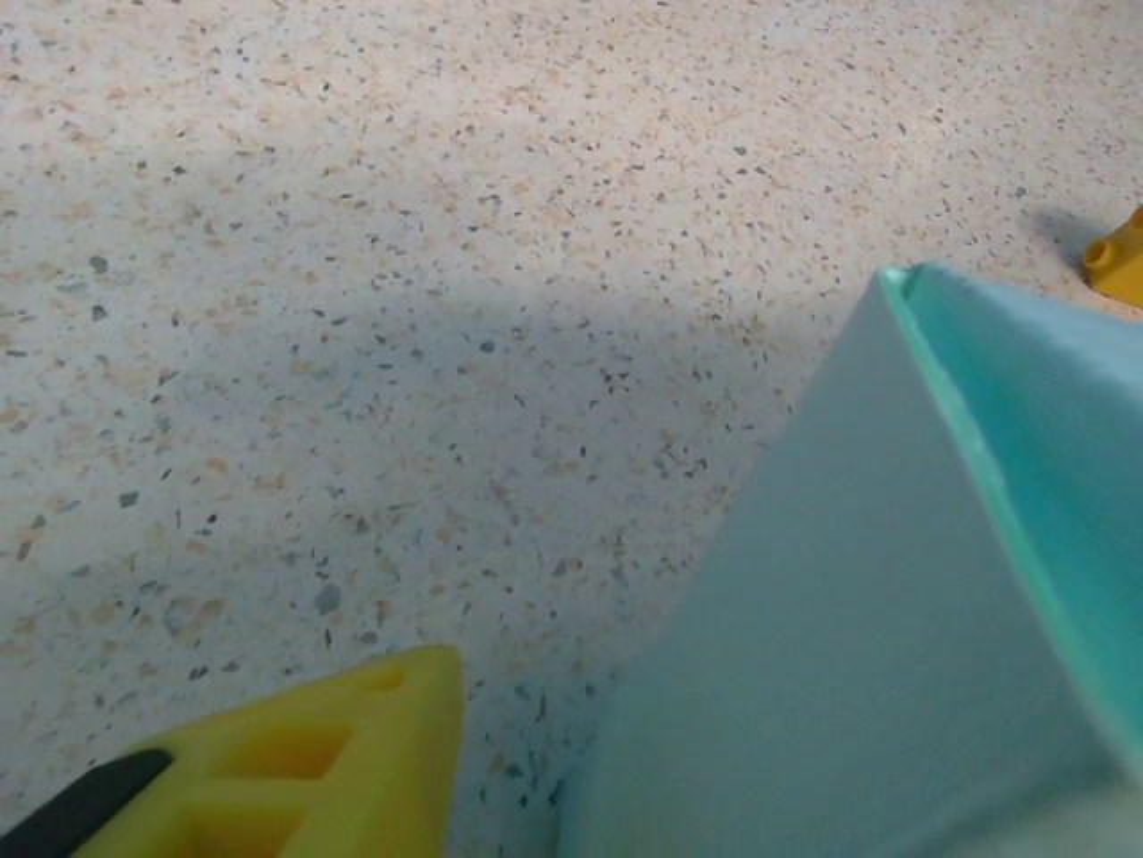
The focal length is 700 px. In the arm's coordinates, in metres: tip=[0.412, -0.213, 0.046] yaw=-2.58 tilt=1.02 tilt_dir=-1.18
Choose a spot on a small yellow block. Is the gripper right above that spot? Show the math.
Small yellow block: pixel (1113, 260)
Going straight down, the gripper lands at: (529, 717)
Gap right in the picture ≈ 0.179 m
Gap up in the picture ≈ 0.139 m
Picture right, in the arm's axes = (cos(yaw), sin(yaw)) = (cos(-2.58), sin(-2.58)) = (-0.846, -0.533)
Picture up, in the arm's axes = (-sin(yaw), cos(yaw)) = (0.533, -0.846)
Move = gap right * picture right + gap up * picture up = 0.179 * (-0.846, -0.533) + 0.139 * (0.533, -0.846) = (-0.077, -0.213) m
Goal = tip + move = (0.412, -0.213) + (-0.077, -0.213) = (0.335, -0.426) m
Distance to move = sqrt((-0.077)^2 + (-0.213)^2) = 0.226 m
Lined up (within 0.02 m)? 0.226 >= 0.02, so no
